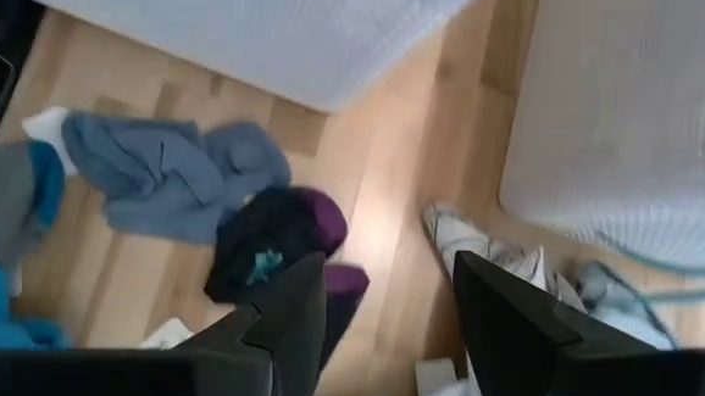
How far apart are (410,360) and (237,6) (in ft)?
0.952

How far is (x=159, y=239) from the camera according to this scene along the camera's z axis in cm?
30.0

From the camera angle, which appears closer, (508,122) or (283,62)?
(283,62)

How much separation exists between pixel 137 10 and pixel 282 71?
0.095 metres

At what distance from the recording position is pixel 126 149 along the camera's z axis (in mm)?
290

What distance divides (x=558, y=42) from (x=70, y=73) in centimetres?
40.3

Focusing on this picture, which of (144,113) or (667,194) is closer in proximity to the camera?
(667,194)

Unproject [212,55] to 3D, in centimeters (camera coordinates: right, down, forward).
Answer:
(-10.0, -10.2, 28.1)

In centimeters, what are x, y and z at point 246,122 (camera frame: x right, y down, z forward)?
(-8.6, -6.2, 32.3)

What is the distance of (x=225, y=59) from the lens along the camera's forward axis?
0.923 ft

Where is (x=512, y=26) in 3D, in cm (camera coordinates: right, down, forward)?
(16.1, -17.3, 39.7)

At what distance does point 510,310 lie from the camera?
0.073 m

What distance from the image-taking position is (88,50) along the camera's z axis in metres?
0.305

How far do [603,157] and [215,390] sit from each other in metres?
0.275

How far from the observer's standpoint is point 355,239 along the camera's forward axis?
1.101 feet

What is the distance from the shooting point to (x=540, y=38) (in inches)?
14.94

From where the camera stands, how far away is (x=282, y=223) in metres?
0.309

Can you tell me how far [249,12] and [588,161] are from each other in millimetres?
229

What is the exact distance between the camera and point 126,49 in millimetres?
311

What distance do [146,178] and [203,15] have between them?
130mm

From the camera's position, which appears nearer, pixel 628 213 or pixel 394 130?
pixel 628 213
